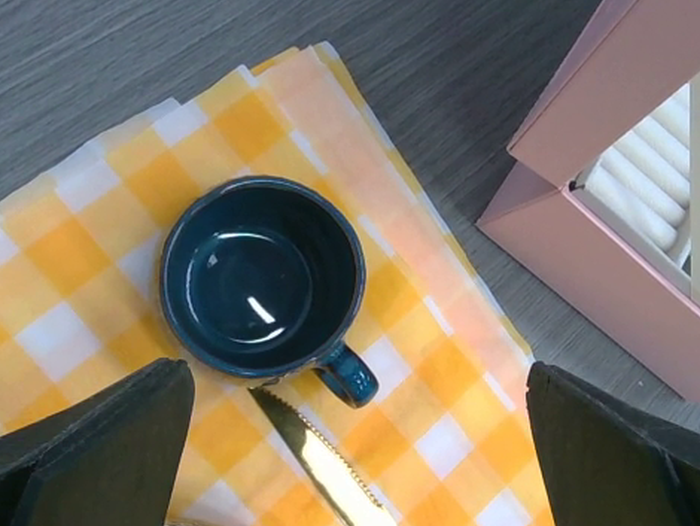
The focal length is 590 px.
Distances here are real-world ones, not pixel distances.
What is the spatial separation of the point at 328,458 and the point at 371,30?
21.8cm

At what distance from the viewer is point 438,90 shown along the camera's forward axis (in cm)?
31.8

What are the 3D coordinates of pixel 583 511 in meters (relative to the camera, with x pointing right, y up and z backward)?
(0.045, -0.048, -0.108)

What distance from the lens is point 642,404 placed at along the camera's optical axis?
32.7cm

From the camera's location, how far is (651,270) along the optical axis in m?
0.247

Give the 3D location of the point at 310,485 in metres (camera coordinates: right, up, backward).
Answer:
(-0.018, -0.104, -0.268)

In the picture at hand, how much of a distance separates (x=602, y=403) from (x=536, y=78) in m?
0.271

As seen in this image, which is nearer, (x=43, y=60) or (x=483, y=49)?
(x=43, y=60)

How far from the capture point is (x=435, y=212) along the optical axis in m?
0.305

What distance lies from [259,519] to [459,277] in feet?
0.497

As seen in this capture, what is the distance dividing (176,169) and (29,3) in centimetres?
9.6

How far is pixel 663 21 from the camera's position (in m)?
0.152

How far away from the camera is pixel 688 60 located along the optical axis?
156 millimetres

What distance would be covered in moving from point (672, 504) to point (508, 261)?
0.245 meters

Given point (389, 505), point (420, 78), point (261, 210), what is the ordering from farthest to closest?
point (420, 78), point (389, 505), point (261, 210)

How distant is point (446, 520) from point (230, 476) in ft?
0.359

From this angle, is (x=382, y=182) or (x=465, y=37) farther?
(x=465, y=37)

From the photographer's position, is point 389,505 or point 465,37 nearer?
point 389,505

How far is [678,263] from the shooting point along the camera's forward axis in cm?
25.2

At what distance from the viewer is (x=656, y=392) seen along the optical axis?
1.083ft

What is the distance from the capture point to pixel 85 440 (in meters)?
0.092

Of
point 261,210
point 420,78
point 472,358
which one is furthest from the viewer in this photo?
point 420,78

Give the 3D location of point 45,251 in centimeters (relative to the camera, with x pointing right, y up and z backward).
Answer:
(-12.9, 0.5, -25.3)
